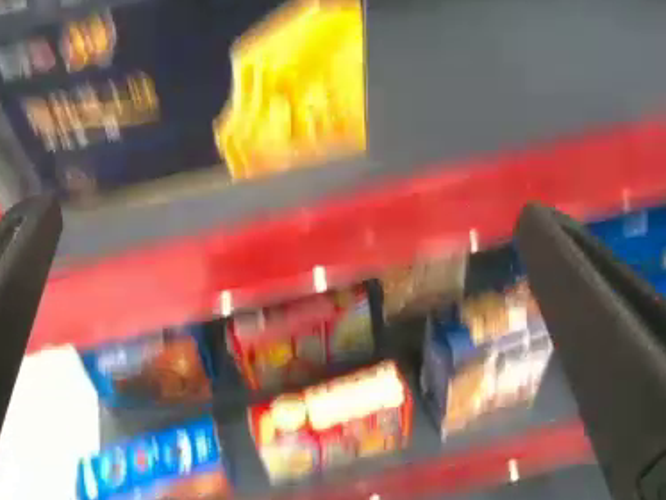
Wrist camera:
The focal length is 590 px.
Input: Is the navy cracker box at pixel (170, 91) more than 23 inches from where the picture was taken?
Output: no
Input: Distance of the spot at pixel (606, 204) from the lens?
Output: 12.7 inches
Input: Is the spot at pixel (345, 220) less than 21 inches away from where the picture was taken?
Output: yes
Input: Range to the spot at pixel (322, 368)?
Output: 25.4 inches
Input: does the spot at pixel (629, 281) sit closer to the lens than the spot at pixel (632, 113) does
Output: yes
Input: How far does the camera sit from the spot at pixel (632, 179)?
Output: 12.5 inches
